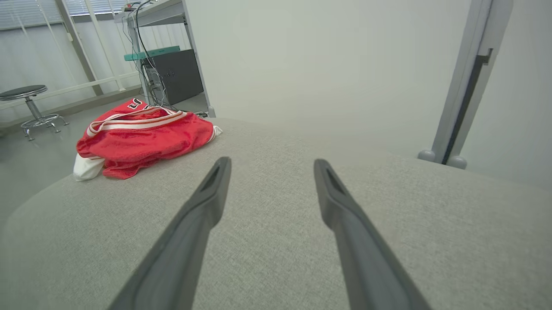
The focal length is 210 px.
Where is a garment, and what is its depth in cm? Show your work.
Location: (142, 140)
Endpoints: (74, 162), (192, 112)
Size in pixels = √((192 - 74)² + (162 - 112)²) = 128 px
True size ≈ 22.2 cm
Depth = focal length · true size / size in pixels = 210 · 22.2 / 128 = 36.4 cm
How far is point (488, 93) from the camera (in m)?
0.439
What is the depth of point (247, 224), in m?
0.237
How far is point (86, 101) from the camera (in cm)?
207.1
